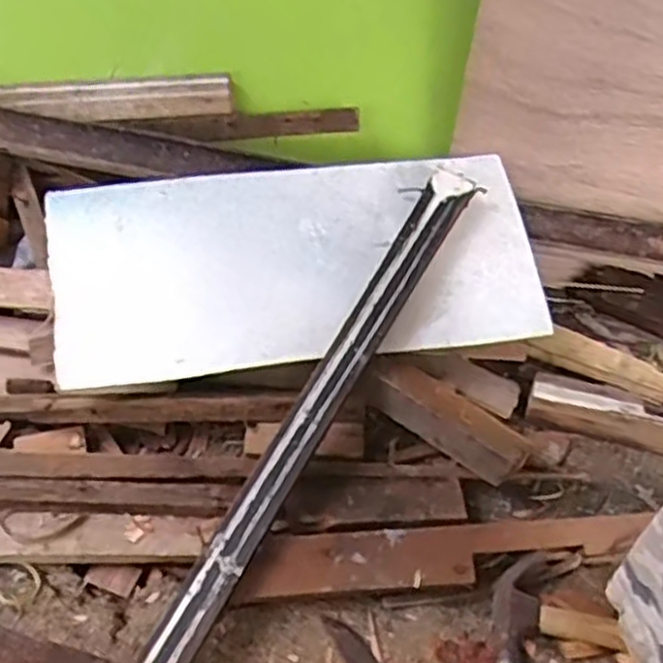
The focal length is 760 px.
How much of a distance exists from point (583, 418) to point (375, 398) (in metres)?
0.267

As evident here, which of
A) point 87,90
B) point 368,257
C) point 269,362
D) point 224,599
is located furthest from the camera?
point 87,90

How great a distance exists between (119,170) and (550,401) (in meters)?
0.641

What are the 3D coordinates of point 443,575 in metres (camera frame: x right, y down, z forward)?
(0.118, 0.257, 0.804)

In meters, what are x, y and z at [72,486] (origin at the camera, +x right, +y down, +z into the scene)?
(-0.291, 0.173, 0.850)

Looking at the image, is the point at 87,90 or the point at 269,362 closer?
the point at 269,362

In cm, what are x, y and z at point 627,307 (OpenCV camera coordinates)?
(41.3, -3.3, 107.4)

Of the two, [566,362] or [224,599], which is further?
[566,362]

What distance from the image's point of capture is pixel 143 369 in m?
0.892

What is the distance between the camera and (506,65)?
1.003m

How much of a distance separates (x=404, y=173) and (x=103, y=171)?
404 mm

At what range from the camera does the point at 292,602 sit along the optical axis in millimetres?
814

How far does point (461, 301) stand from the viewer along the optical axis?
3.140ft

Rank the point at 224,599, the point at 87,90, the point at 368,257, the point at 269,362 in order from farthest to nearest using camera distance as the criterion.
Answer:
the point at 87,90 > the point at 368,257 > the point at 269,362 > the point at 224,599

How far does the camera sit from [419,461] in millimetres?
926

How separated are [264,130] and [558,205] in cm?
42.4

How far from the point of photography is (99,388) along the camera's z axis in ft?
2.894

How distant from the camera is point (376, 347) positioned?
0.873m

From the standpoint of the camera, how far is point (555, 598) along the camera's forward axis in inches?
32.01

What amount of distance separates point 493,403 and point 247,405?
0.313 m

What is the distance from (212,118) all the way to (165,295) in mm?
305

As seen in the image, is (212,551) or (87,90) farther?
(87,90)

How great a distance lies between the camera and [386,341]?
91.1cm
